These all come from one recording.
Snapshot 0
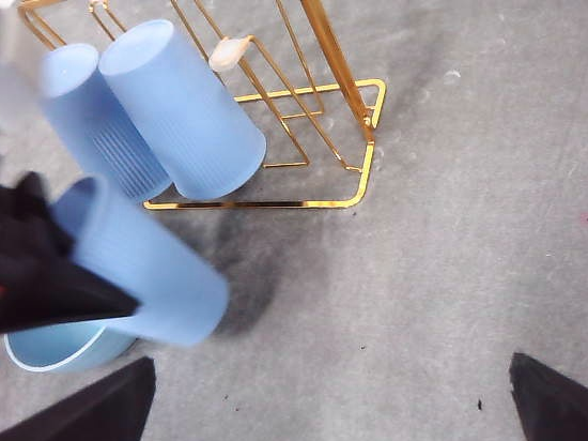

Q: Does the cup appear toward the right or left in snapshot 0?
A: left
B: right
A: A
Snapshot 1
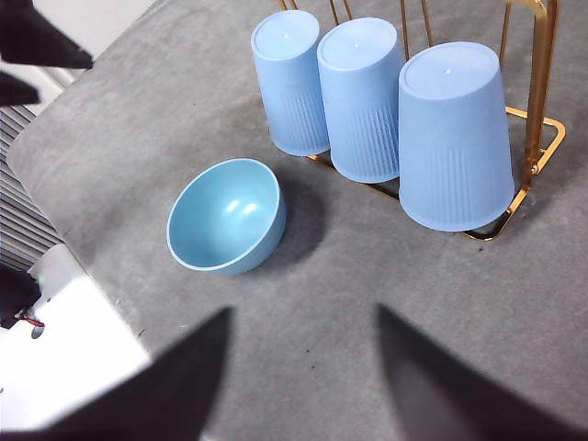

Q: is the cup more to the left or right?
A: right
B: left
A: A
